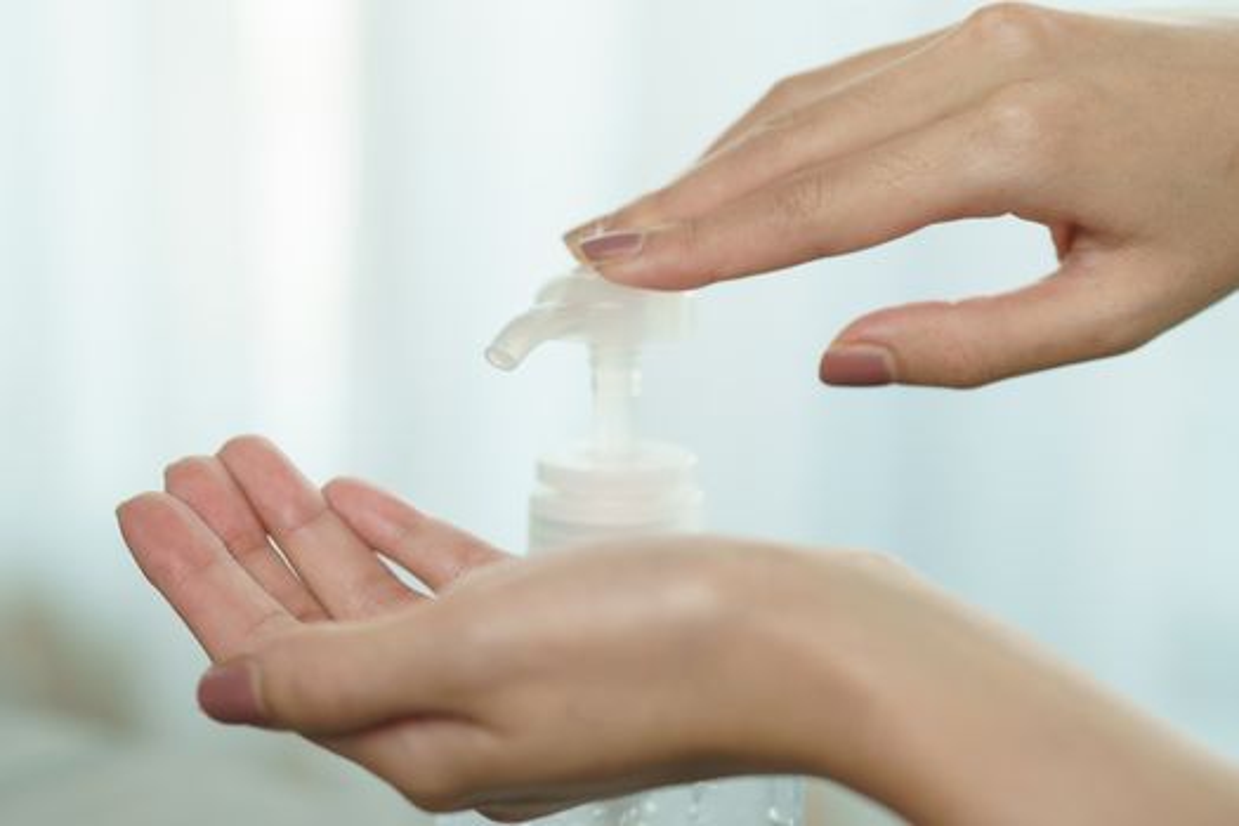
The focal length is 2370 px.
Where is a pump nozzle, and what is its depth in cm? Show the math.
Location: (612, 447)
Opposite edges: (588, 270), (617, 536)
Apparent size = √((617 − 588)² + (536 − 270)²) = 268 px
Actual size ≈ 5.0 cm
Depth = focal length × actual size / apparent size = 2370 × 5.0 / 268 = 44.2 cm
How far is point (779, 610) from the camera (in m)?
0.339
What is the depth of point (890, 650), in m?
0.335
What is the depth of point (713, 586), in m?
0.341
